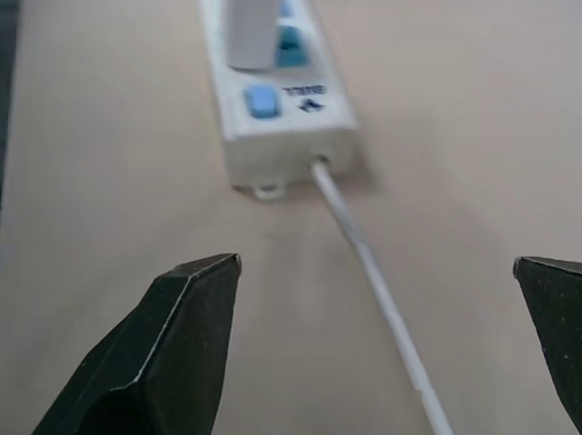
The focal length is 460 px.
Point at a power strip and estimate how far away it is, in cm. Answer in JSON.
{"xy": [285, 112], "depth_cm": 19.8}
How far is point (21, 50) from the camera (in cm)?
25.4
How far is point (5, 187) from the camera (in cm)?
20.4
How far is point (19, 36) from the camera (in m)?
0.260
